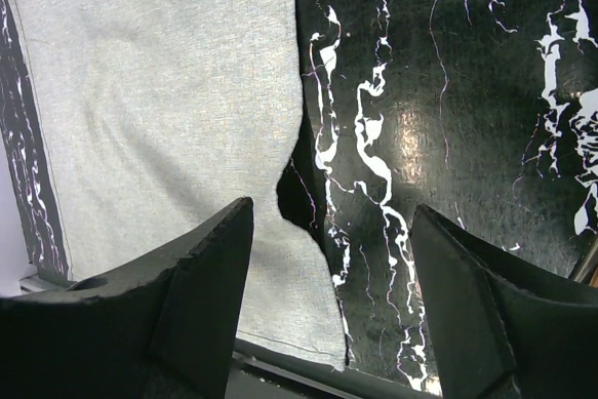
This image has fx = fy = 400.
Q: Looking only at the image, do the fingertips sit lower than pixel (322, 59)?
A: yes
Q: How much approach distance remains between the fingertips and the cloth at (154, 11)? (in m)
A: approximately 0.283m
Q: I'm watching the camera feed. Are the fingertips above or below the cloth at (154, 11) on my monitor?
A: below
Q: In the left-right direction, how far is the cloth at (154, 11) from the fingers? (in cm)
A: left 17.3cm
